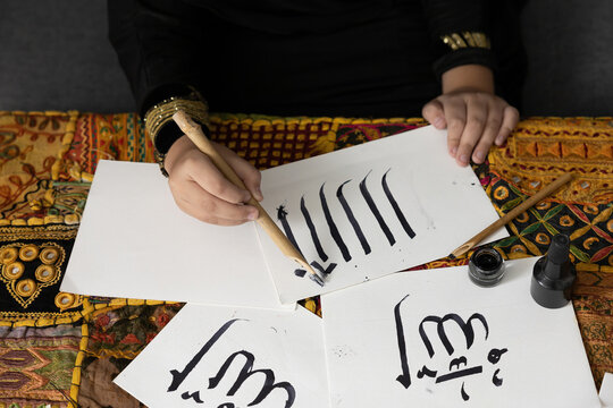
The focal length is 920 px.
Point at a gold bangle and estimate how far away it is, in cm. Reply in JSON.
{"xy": [166, 117], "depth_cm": 115.9}
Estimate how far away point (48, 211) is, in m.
1.132
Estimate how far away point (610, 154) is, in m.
1.121
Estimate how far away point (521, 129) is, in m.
1.160
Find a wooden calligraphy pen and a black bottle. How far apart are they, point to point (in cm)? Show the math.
Wooden calligraphy pen: pixel (238, 183), depth ~ 104.7 cm
Black bottle: pixel (554, 274), depth ~ 95.3 cm
Gap across the image ~ 34.7 cm
Depth gap = 104.7 - 95.3 = 9.4 cm
Straight-line distance = sqrt(gap across the image**2 + depth gap**2) = sqrt(34.7**2 + 9.4**2) = 36.0 cm
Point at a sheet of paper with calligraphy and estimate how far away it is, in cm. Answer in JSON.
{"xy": [371, 210], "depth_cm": 109.2}
